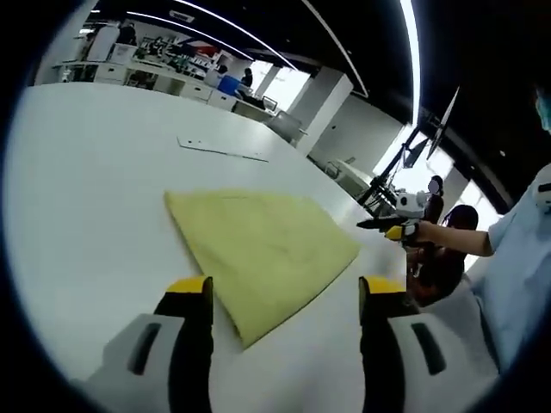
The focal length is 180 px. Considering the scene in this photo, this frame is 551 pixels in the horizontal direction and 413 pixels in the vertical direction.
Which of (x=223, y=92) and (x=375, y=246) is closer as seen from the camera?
(x=375, y=246)

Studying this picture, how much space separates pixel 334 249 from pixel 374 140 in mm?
5057

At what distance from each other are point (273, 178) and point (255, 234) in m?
0.240

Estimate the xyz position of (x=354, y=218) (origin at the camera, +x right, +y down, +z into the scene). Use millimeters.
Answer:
(239, 57, 588)

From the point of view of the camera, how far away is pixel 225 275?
0.571 feet

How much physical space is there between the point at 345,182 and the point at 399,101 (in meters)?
3.026

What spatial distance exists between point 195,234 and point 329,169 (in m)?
3.166

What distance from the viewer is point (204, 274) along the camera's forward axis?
0.160 m

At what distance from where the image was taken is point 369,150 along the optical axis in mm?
4501

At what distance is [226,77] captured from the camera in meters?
2.021

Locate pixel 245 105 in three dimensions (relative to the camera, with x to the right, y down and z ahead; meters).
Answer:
(-0.598, -1.507, 2.503)

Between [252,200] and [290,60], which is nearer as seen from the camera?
[252,200]

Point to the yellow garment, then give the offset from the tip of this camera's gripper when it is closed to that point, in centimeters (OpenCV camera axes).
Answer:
(263, 254), offset (-2.5, 1.8, 10.7)

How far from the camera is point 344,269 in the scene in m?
0.307

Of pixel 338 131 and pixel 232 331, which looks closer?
pixel 232 331

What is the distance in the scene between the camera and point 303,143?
4.495 meters

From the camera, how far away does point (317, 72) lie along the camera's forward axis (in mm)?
4536

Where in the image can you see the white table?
(85, 197)

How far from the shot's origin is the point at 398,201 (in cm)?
41.8
